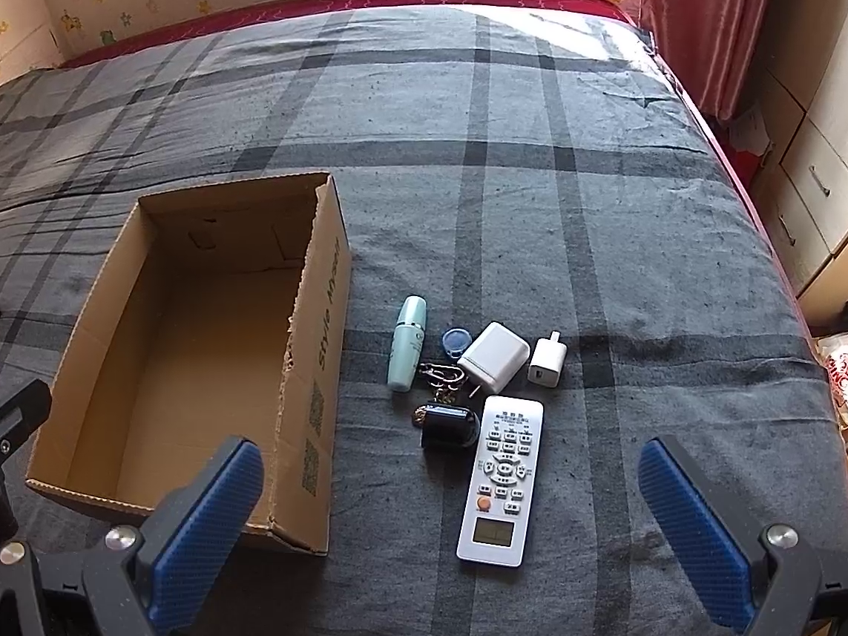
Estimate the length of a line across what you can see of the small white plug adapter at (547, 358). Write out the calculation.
Actual size ≈ 4.9 cm
Edges: (540, 385), (555, 331)
Apparent size = sqrt((555 - 540)^2 + (385 - 331)^2) = 56 px
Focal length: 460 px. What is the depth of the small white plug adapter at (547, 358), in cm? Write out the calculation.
Depth = focal length * actual size / apparent size = 460 * 4.9 / 56 = 40.2 cm
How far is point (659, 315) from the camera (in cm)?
41.2
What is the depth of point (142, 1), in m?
1.010
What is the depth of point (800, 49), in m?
0.842
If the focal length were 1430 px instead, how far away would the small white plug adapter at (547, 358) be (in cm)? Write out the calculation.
Depth = focal length * actual size / apparent size = 1430 * 4.9 / 56 = 125.1 cm
